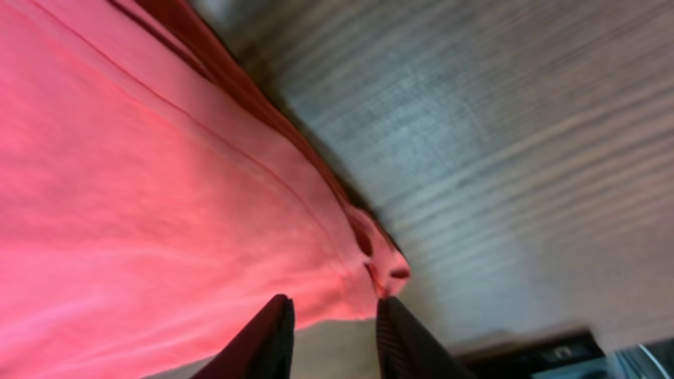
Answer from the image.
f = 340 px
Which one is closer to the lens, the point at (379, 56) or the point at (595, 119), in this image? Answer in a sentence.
From the camera's viewpoint, the closer of the point at (379, 56) and the point at (595, 119) is the point at (379, 56).
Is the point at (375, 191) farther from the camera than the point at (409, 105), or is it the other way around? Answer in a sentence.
Comparing the point at (375, 191) with the point at (409, 105), the object at greater depth is the point at (375, 191).
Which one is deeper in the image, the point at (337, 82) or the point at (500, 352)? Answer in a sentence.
Comparing how far the point at (500, 352) and the point at (337, 82) are from the camera, the farther is the point at (500, 352).
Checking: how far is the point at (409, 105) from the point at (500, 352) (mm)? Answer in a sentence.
A straight line from the point at (409, 105) to the point at (500, 352) would be 238 millimeters long.
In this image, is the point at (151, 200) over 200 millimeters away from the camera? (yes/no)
no
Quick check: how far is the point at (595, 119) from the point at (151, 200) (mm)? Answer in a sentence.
Between the point at (595, 119) and the point at (151, 200), the distance is 169 millimeters.
